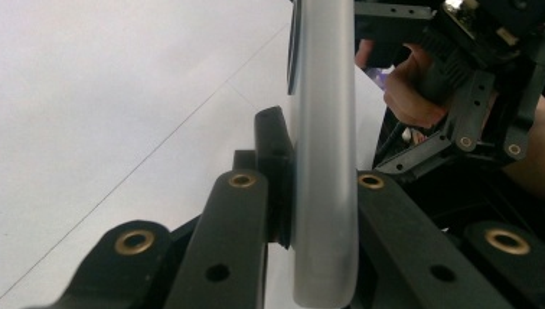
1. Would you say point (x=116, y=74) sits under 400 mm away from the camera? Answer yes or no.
Yes
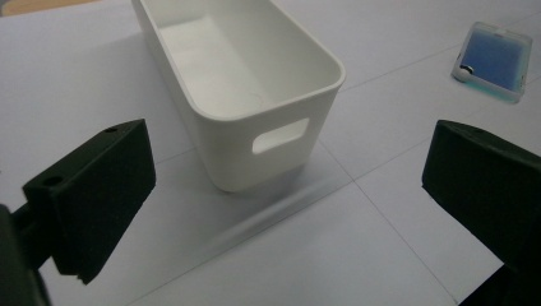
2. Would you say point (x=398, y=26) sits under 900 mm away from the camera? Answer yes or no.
Yes
